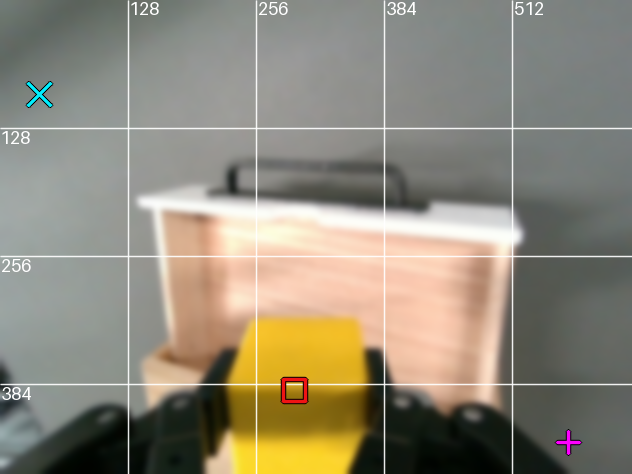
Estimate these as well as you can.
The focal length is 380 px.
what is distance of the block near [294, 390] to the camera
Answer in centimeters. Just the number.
12.5
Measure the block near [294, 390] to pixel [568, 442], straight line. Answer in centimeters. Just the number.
50.5
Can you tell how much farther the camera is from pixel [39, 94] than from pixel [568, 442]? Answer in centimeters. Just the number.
11.4
